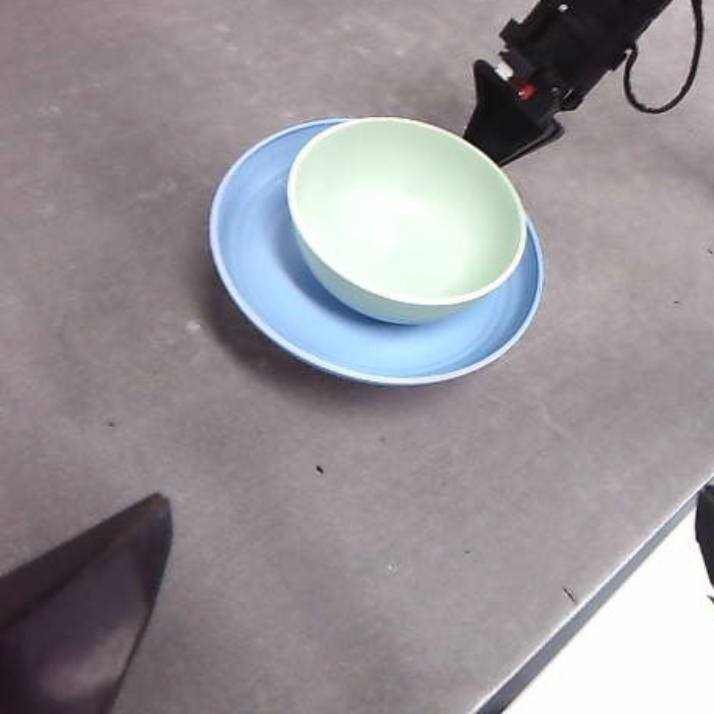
Query: Is the green bowl near (410, 222) on the gripper's line, within 20 millimeters? Return a boolean.
Result: false
Query: Estimate the distance from the fingertips to the blue plate near (271, 283). (Unit: millimetres)
Result: 339 millimeters
Query: Give me the depth of the green bowl near (410, 222). (Unit: millimetres)
Result: 490 millimeters
